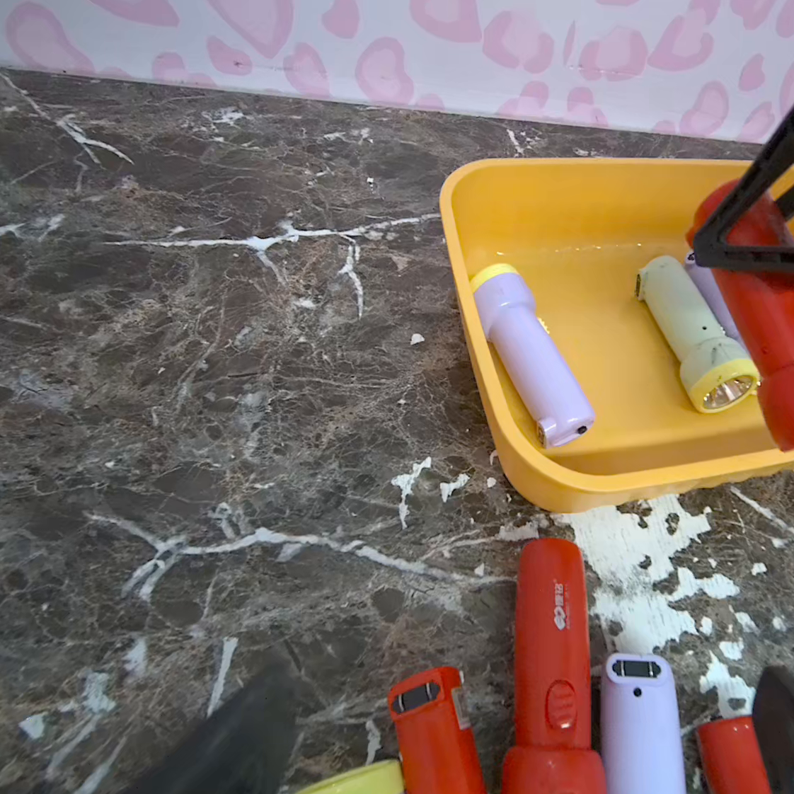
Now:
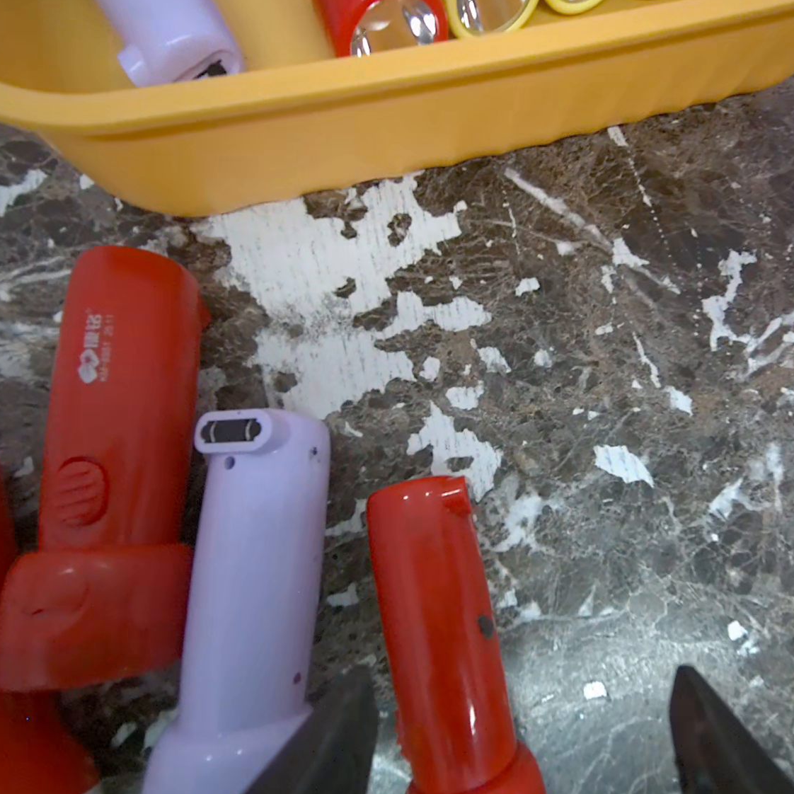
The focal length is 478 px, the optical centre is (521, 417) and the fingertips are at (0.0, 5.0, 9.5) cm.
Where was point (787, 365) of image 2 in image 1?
out of view
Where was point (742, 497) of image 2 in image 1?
out of view
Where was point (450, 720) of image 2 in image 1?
out of view
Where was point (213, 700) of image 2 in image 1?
out of view
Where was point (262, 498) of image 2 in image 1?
[665, 719]
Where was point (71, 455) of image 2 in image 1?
[554, 678]
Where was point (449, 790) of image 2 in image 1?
out of view
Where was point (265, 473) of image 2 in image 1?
[664, 701]
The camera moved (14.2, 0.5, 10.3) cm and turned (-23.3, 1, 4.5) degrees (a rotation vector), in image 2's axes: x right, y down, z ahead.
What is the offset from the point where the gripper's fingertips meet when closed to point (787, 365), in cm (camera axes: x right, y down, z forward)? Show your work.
Match in image 1: out of view, so can't triangulate
Depth by eye ≈ 22.0 cm
Right of the camera = (x - centre x) · depth / focal length = (787 - 521) · 22.0 / 478 = 12.2 cm
Down from the camera = (y - centre y) · depth / focal length = (365 - 417) · 22.0 / 478 = -2.4 cm
Offset = (right, down, depth) - fingertips = (12.2, -2.4, 22.0) - (0.0, 5.0, 9.5) = (12.2, -7.4, 12.5) cm
Would closing now pinch that exact spot? no
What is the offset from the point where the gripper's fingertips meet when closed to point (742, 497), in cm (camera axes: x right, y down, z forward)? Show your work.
Match in image 1: out of view, so can't triangulate
Depth by eye ≈ 20.6 cm
Right of the camera ≈ 9.6 cm
Down from the camera ≈ 3.2 cm
Offset = (right, down, depth) - fingertips = (9.6, 3.2, 20.6) - (0.0, 5.0, 9.5) = (9.6, -1.8, 11.1) cm
Would closing now pinch that exact spot? no
